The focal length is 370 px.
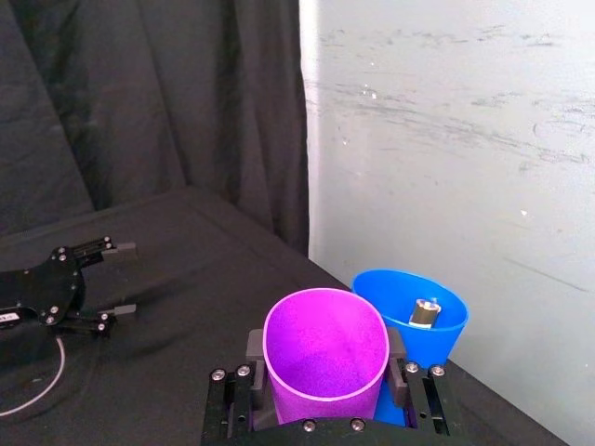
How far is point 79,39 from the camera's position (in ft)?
2.069

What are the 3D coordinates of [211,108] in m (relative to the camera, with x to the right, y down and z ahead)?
(-0.186, -0.252, 0.796)

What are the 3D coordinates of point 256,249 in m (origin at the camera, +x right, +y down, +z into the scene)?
(-0.066, 0.042, 0.597)

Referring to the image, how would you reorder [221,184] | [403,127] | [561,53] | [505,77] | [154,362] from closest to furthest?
[154,362]
[561,53]
[505,77]
[403,127]
[221,184]

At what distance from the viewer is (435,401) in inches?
5.11

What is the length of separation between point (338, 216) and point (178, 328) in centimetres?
59.0

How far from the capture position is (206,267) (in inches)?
21.95

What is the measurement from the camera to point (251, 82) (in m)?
0.807

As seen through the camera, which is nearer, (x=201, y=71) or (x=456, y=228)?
(x=456, y=228)

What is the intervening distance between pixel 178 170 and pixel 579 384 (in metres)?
0.848

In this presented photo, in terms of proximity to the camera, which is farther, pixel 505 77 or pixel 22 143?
pixel 22 143

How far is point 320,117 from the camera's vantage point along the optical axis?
0.888 m

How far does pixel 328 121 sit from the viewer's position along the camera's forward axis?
2.839 feet

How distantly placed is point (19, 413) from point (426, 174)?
0.672 meters

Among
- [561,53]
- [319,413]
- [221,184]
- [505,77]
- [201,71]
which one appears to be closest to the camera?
[319,413]

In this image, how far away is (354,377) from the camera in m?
0.175

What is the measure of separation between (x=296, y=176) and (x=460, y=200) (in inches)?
16.04

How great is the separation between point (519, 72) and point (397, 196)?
0.319 meters

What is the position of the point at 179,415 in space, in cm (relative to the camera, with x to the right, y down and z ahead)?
(-11.0, 18.1, 34.2)

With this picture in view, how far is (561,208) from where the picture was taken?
0.518 m

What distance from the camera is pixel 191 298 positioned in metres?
0.494

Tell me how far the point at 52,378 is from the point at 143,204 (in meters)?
0.443

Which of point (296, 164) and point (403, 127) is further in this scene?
point (296, 164)
